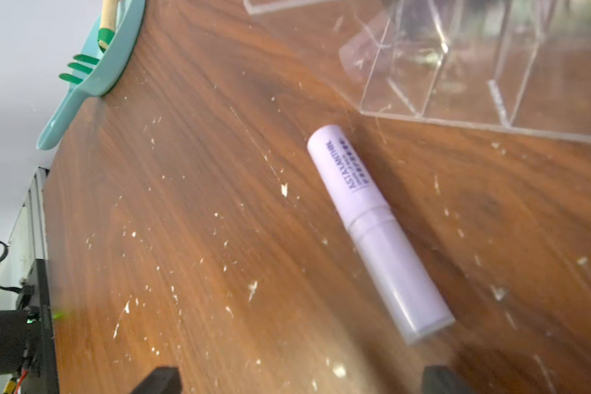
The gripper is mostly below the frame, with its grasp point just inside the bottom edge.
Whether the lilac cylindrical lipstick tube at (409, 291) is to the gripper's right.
Yes
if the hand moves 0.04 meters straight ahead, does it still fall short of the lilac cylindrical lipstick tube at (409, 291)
No
